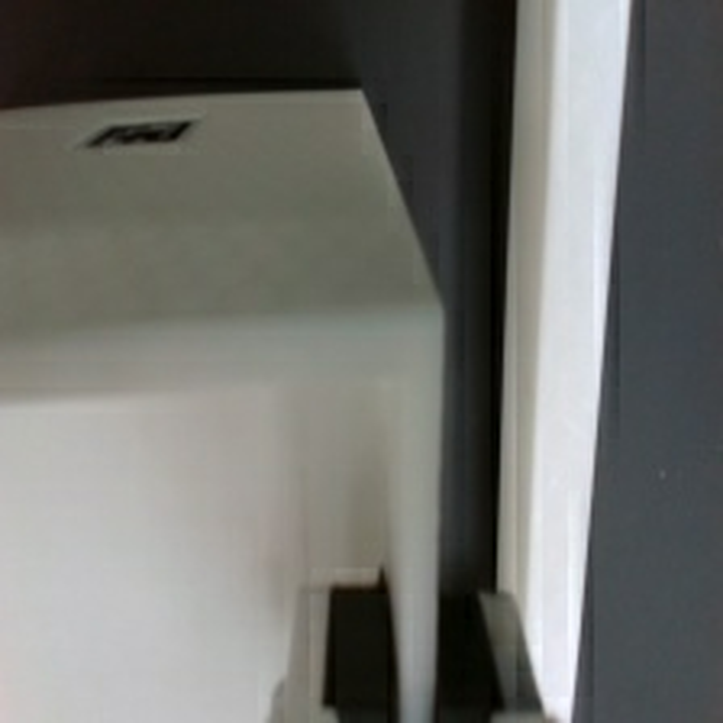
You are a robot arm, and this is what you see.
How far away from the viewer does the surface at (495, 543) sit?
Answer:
8.0 inches
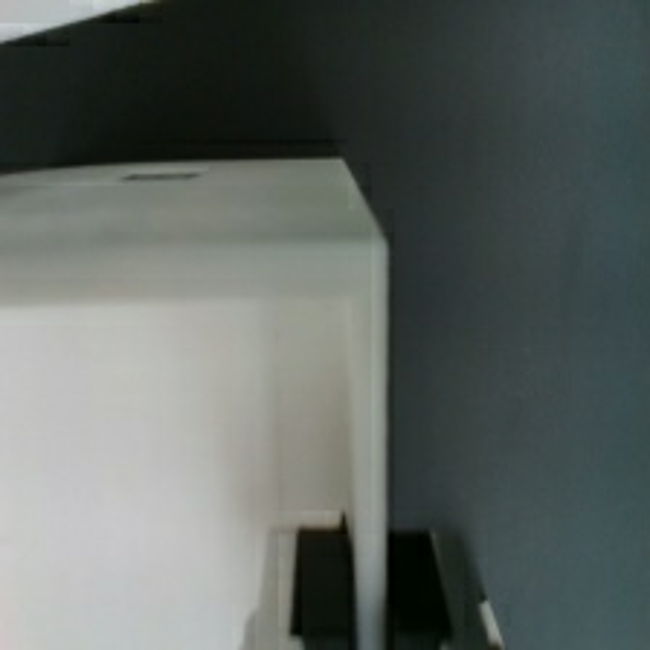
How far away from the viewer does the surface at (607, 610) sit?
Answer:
8.1 inches
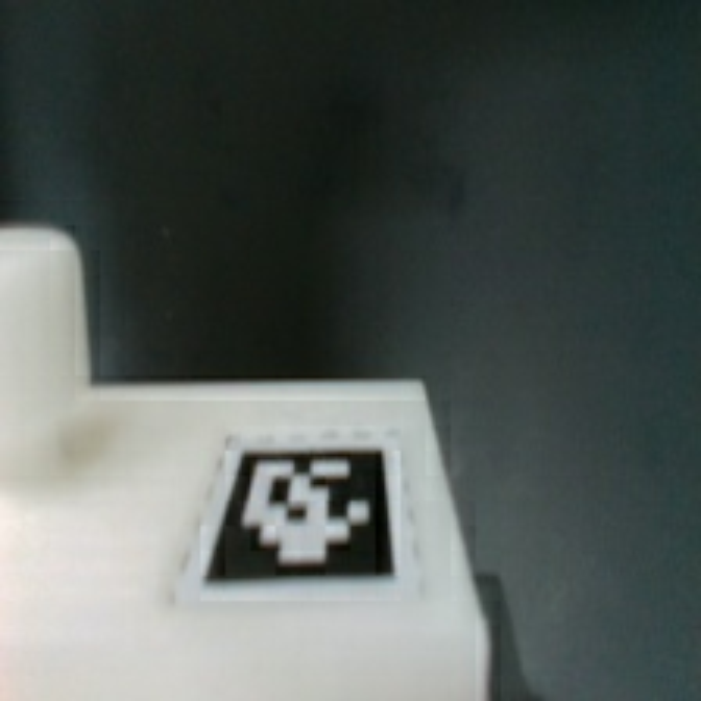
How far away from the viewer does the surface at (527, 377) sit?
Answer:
5.4 inches
